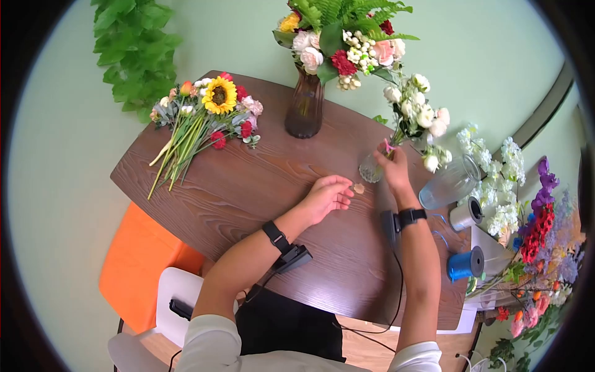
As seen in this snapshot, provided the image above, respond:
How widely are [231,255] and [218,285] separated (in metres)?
0.059

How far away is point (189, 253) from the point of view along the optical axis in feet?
2.159

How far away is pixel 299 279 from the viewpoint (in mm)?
347

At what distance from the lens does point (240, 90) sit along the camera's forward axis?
0.411m

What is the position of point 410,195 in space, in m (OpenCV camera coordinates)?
(0.226, 0.015, 0.352)

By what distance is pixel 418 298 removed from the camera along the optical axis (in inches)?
9.91

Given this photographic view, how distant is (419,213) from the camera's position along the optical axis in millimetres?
331

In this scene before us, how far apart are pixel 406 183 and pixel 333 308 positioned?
0.300 meters

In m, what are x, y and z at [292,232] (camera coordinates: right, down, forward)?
(-0.016, 0.080, 0.340)

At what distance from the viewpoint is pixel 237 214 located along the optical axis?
0.396 meters

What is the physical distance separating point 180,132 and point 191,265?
1.843 feet

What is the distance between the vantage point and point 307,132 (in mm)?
493

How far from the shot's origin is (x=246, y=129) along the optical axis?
0.427 m

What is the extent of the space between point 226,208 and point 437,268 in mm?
454

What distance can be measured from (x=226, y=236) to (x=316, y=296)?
0.222 meters

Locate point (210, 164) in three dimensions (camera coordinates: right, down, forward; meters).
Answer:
(-0.226, -0.059, 0.435)

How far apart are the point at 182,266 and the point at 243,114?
0.656 meters

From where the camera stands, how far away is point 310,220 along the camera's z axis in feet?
1.173

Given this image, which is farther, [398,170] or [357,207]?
[357,207]

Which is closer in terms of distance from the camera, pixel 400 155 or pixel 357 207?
pixel 400 155
